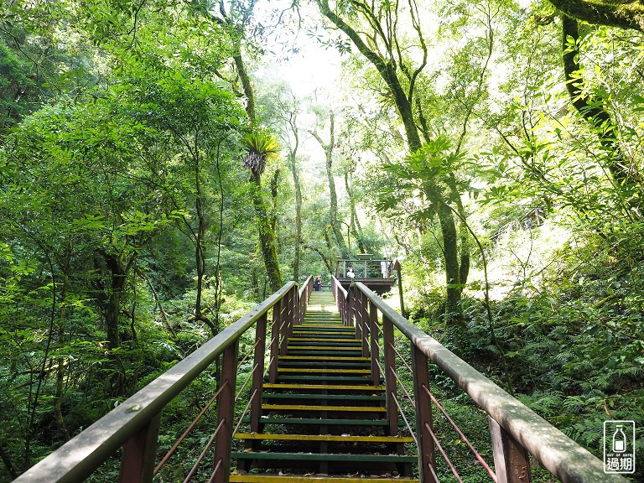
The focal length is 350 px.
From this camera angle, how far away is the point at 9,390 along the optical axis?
14.0 ft

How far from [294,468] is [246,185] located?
5.10m

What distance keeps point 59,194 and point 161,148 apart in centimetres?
154

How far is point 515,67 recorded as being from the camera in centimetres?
752

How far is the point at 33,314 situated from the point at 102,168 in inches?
84.5

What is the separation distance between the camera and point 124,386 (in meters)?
5.60

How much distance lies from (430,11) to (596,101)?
836 centimetres

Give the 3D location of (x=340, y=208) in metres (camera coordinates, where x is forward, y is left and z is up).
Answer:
(28.70, -1.47, 2.71)

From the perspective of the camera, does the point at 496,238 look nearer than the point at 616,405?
No

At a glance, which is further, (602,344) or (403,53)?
(403,53)

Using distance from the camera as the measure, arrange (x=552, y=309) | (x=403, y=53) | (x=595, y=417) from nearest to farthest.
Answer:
(x=552, y=309) < (x=595, y=417) < (x=403, y=53)

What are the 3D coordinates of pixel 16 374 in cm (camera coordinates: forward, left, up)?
(419, 365, -159)

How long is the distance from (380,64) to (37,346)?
7.74 meters

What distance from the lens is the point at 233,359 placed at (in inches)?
79.0

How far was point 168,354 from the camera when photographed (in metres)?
6.49

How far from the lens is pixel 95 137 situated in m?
4.50

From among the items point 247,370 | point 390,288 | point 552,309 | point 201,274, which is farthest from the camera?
point 390,288

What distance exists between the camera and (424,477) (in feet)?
6.01

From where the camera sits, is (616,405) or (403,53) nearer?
(616,405)

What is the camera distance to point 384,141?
11.5 meters

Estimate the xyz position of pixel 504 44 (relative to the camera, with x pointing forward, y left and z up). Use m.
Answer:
(7.77, -4.04, 4.35)

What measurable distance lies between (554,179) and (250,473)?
3.99 meters

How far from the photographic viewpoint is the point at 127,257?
20.6 ft
